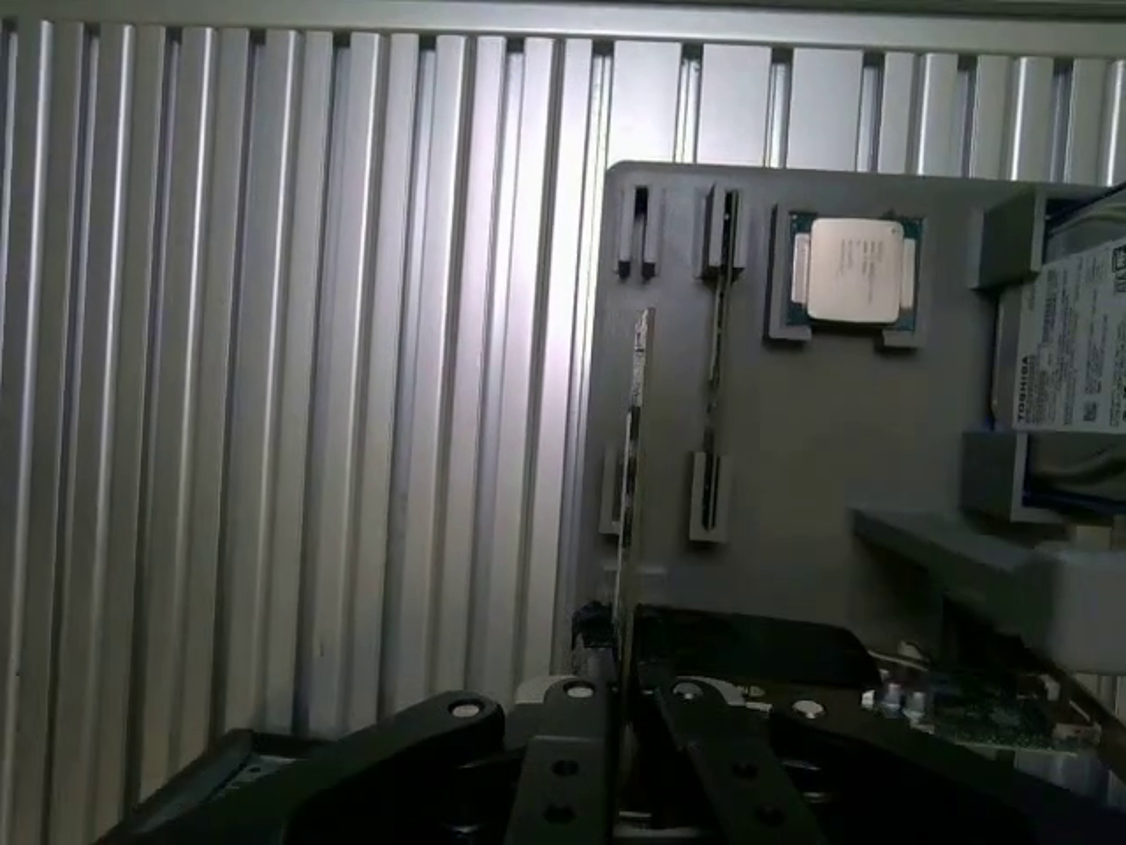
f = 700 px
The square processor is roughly 0.043 m across.
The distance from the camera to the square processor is 0.278 m.
